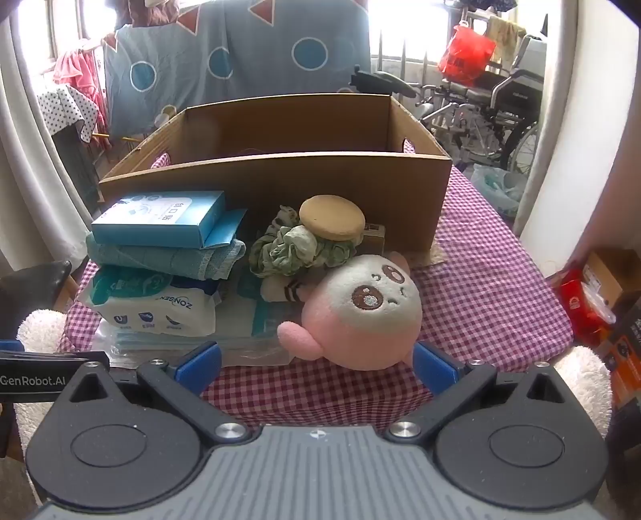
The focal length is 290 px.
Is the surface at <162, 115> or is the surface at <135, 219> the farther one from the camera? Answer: the surface at <162, 115>
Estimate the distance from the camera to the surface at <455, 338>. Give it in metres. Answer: approximately 0.241 metres
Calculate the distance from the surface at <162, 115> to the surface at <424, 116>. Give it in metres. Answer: approximately 1.561 metres
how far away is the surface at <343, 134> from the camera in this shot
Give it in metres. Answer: approximately 0.474 metres
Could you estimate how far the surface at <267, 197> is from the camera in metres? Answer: approximately 0.268 metres
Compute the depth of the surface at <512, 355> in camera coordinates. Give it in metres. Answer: approximately 0.219 metres
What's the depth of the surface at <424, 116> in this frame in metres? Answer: approximately 1.017 metres
